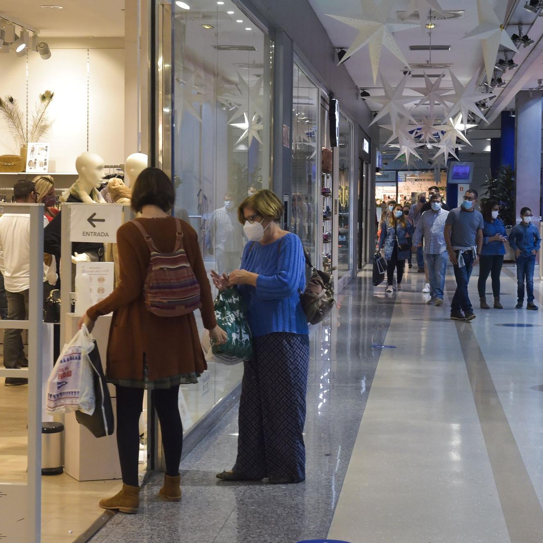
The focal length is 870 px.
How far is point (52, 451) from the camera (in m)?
4.422
